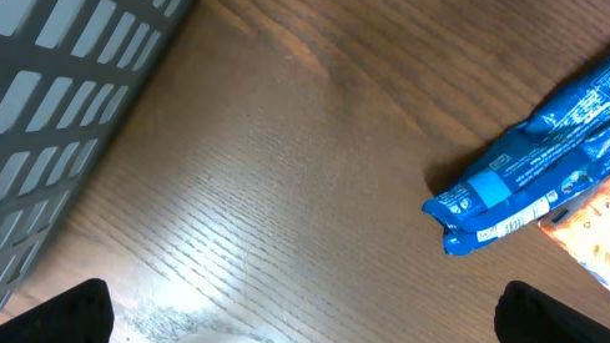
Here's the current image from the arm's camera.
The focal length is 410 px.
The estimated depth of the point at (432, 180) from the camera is 0.284 m.
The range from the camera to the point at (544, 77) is 0.275 m.
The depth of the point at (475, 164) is 0.271 m.
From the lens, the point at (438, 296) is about 0.292 m away.
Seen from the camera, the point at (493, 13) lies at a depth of 0.272 m.
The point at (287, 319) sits 0.297 m from the camera.
